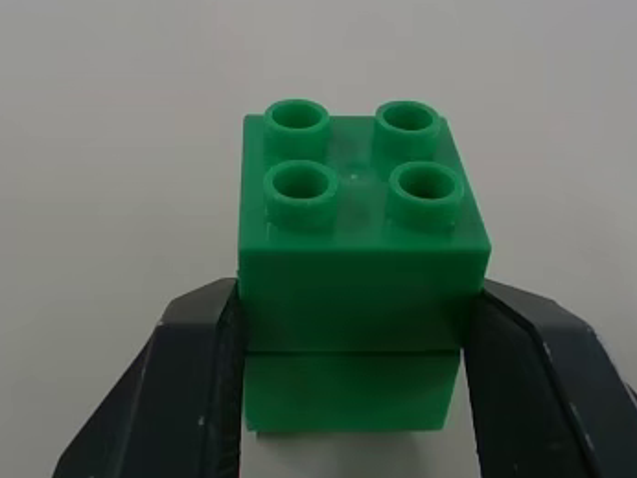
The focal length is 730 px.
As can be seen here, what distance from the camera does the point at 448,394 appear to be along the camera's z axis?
10.5 centimetres

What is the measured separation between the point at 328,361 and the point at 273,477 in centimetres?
2.0

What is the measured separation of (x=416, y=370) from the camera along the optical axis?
0.102 m

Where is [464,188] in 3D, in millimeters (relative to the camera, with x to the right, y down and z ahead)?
(19, -7, 96)

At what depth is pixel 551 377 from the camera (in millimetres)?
69

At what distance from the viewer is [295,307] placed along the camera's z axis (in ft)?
0.306

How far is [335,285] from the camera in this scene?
9.1 centimetres

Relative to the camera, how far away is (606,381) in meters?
0.068

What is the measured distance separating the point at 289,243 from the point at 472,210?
0.079 ft

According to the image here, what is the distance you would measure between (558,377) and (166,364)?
0.037 m

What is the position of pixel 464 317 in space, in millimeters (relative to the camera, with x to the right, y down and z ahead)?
(19, 10, 93)

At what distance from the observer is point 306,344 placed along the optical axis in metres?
0.098

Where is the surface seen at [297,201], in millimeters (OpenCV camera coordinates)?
(-2, -4, 86)

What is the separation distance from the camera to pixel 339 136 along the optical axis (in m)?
0.106

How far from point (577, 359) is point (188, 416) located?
3.8 cm

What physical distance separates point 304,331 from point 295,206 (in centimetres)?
1.9

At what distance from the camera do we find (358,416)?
0.356 ft
